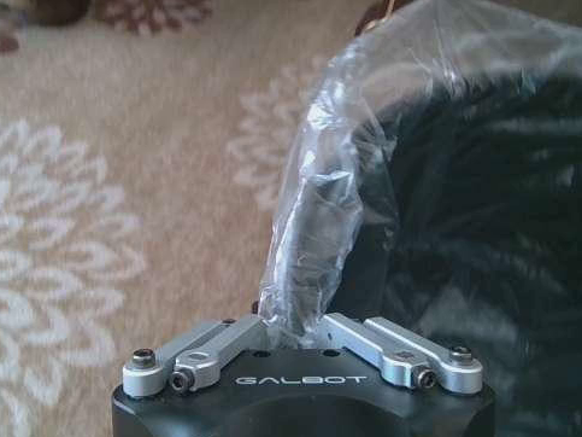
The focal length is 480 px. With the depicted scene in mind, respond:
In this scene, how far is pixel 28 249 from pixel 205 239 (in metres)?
0.189

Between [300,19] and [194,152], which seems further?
[300,19]

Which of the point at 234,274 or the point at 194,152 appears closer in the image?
the point at 234,274

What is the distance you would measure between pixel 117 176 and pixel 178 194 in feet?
0.263

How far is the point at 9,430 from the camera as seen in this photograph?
0.391 metres

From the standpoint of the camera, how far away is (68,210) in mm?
524

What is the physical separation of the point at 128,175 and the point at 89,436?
0.951 feet

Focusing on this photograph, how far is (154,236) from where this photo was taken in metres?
0.519

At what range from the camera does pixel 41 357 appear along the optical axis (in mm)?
428

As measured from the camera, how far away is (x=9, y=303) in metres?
0.453

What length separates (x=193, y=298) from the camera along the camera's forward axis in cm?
48.2

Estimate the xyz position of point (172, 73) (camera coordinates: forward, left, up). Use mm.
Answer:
(685, 175, 215)

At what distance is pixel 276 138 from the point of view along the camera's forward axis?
2.067 feet

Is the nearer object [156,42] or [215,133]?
[215,133]

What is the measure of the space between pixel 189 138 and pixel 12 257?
0.253 metres

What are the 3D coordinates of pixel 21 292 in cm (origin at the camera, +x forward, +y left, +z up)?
(46.1, 27.1, -7.5)

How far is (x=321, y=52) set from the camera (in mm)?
754
